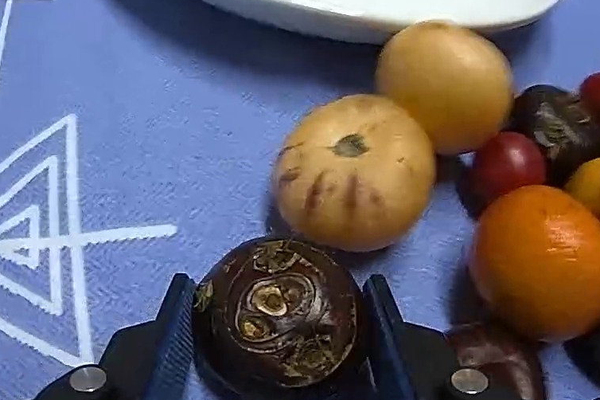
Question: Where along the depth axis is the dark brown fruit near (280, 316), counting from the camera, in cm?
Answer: Its depth is about 10cm.

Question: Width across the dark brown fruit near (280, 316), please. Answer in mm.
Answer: I'd say 40mm.

